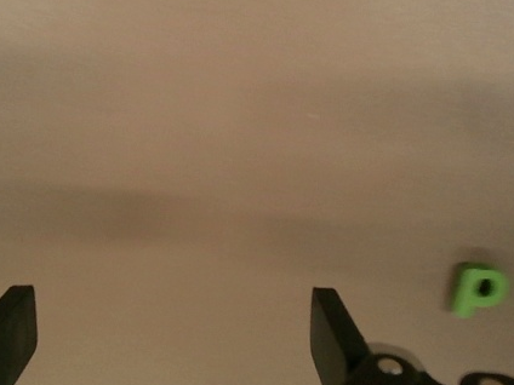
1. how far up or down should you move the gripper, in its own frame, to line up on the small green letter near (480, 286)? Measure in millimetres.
Move 35 mm down.
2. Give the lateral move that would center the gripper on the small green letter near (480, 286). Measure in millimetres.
Estimate: 174 mm right.
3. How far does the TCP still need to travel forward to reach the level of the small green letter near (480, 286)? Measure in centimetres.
Around 10.8 cm forward.
